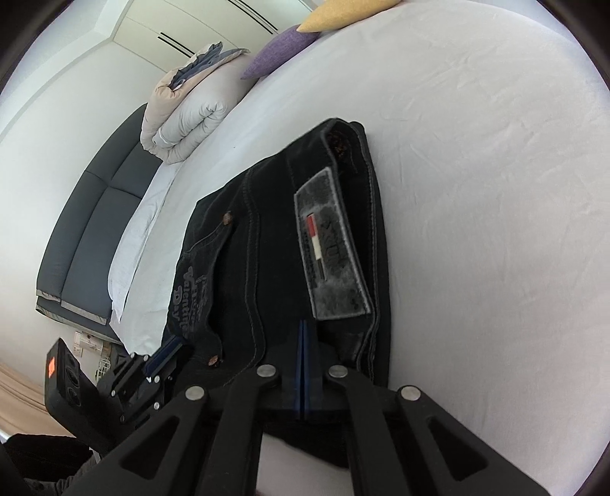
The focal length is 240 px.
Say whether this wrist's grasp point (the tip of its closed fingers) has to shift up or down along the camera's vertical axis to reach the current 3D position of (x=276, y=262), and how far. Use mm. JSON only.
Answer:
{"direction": "up", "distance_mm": 37}

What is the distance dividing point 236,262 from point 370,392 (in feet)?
0.478

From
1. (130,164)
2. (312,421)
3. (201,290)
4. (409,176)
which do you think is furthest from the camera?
(130,164)

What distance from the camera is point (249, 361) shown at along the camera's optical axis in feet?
0.488

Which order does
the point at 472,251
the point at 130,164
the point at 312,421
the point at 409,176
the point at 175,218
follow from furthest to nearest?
the point at 130,164 → the point at 175,218 → the point at 409,176 → the point at 472,251 → the point at 312,421

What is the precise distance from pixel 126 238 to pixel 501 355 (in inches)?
53.41

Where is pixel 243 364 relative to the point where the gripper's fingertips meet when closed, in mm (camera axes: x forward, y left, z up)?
(23, 47, -35)

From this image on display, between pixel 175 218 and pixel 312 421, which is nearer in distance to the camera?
pixel 312 421

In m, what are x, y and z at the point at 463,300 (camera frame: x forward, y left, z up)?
(0.089, -0.070, -0.017)

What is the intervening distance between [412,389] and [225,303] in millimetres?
154

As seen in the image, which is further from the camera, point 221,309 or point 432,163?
point 221,309

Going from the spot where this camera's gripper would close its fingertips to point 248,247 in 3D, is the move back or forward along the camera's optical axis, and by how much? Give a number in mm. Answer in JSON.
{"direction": "forward", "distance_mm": 48}

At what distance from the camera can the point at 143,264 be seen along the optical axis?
2.461 ft

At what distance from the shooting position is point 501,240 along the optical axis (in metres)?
0.083

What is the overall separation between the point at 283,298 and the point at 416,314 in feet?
0.263

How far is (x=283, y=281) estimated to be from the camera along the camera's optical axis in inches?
5.90

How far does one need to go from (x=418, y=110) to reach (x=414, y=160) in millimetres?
59

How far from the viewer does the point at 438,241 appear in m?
0.108

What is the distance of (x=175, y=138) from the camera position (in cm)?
91.8

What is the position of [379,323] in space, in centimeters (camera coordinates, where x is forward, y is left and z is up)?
(10.8, -3.4, -2.9)

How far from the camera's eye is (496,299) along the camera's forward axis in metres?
0.078

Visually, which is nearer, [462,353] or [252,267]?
[462,353]

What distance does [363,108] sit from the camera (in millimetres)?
193

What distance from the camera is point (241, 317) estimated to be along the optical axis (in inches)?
6.49

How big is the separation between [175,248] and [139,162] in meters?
1.309

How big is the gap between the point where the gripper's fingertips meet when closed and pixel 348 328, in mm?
29

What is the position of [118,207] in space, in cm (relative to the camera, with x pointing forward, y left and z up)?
(111.1, 119.8, 35.0)
